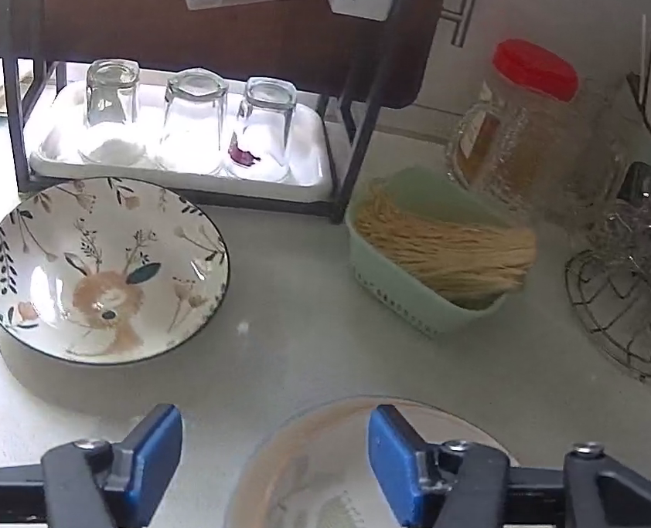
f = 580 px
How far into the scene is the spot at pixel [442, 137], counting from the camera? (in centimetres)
Roughly 67.2 cm from the viewpoint.
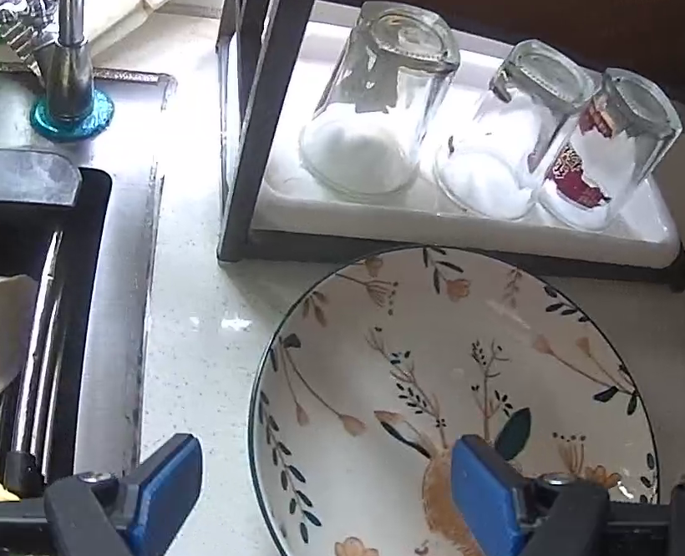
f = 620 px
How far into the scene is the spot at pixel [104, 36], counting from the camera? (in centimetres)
Roughly 31.2 cm from the viewpoint.
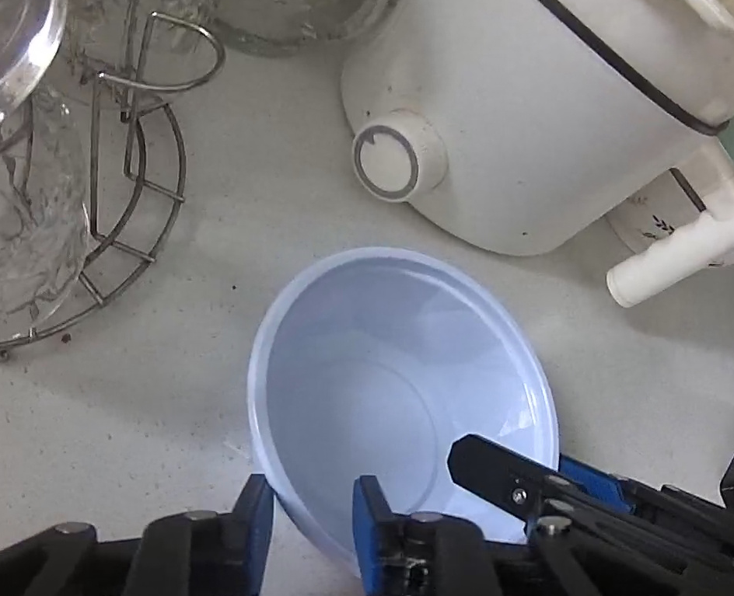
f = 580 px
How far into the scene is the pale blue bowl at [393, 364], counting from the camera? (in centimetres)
Roughly 23.5 cm from the viewpoint.
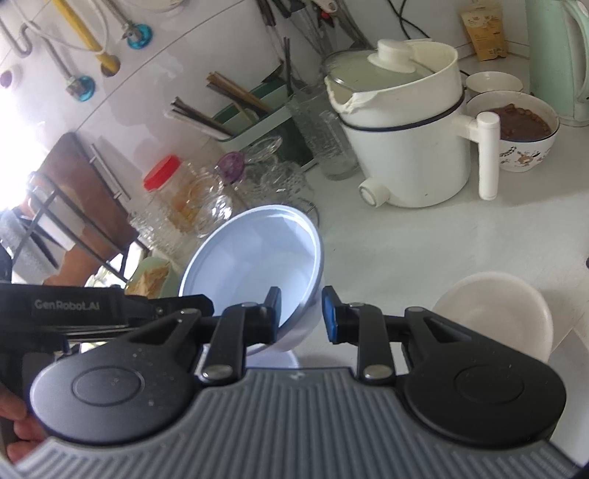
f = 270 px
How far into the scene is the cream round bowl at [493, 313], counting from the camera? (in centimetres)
Roughly 20.6 cm from the viewpoint.
